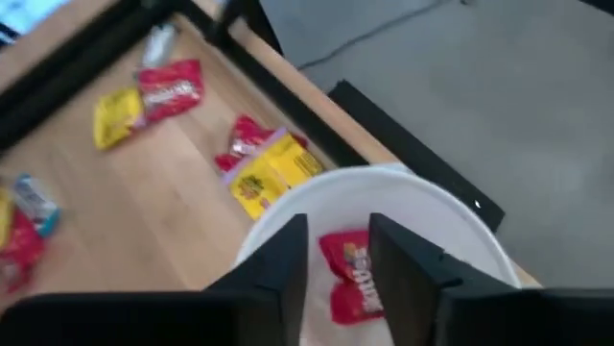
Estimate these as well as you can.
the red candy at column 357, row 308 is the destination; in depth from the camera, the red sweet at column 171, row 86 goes closer
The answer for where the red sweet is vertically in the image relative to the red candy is up.
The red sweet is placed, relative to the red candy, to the left in this shot.
